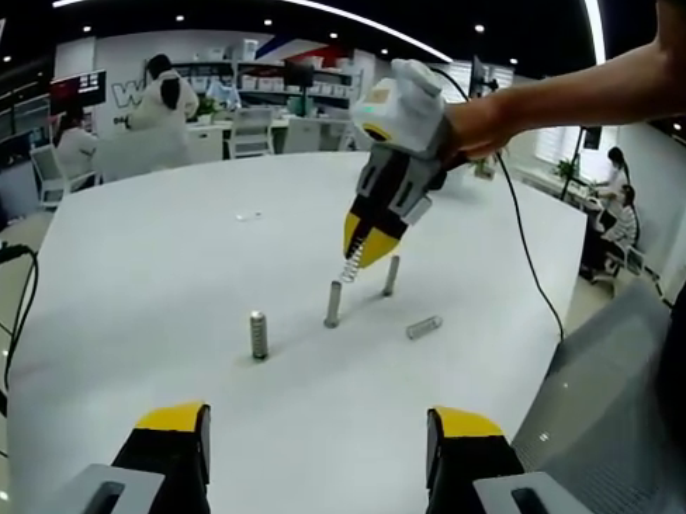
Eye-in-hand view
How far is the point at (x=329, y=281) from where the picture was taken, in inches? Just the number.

16.6

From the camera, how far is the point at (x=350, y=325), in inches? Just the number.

13.6

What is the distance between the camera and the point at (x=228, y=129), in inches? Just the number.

108.0

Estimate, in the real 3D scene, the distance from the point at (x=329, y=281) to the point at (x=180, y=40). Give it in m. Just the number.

6.205

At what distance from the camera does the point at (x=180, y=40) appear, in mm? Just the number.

3879

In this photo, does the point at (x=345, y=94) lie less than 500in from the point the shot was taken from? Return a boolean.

True

